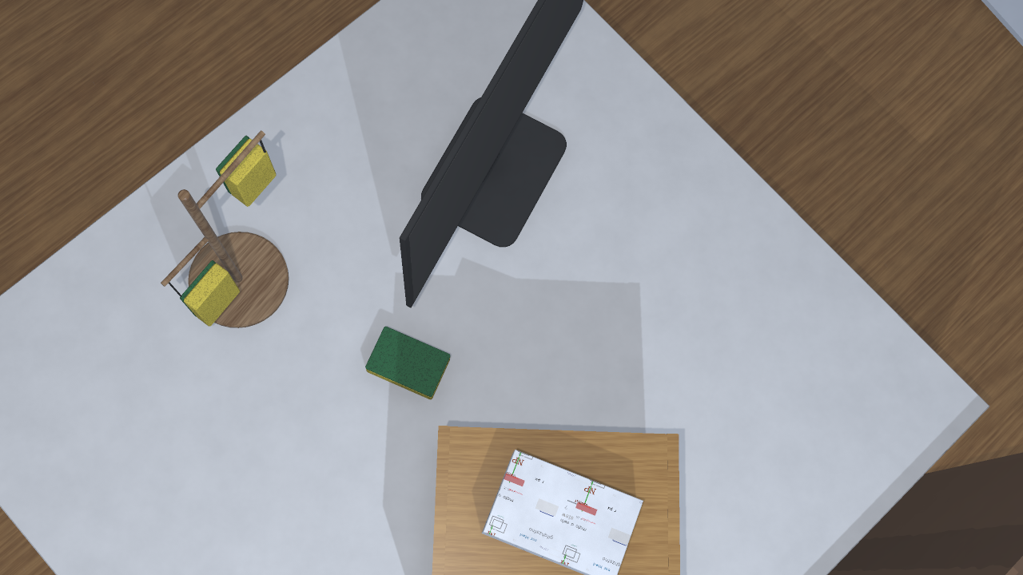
### How far away does pixel (754,411) sit from the point where this was shot in centimetres? Spell it out.
one hundred seventy-seven centimetres

### In terms of depth, which comes first from the camera: pixel (920,192) or pixel (449,551)?
pixel (449,551)

### Between the box at (562,516) and pixel (498,200), what's closest to the camera?
the box at (562,516)

### Camera-to-sponge at (248,172) range in centimetres? Spell it out.
one hundred fifty centimetres

### Of the two, pixel (997,191) and pixel (522,490), which is closest to the camera?
pixel (522,490)

### Estimate how far from the lens pixel (237,451) is. Measure in centimetres. Spell it out.
one hundred seventy centimetres

